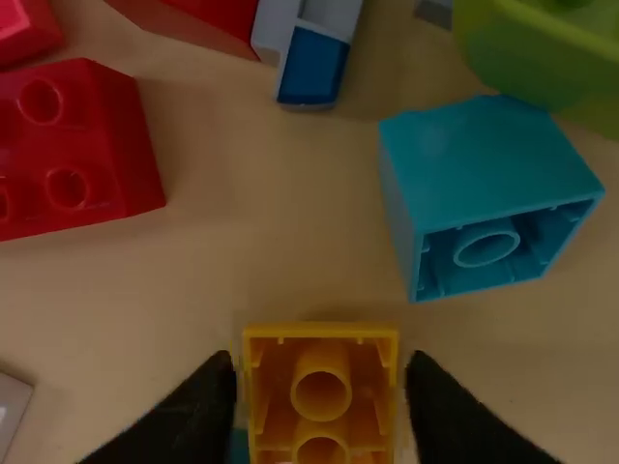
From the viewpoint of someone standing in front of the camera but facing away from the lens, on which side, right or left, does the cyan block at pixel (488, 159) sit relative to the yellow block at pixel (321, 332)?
Right.
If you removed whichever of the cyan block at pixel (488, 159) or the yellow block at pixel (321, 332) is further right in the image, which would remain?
The yellow block.
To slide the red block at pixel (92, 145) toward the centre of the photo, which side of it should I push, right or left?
Left.
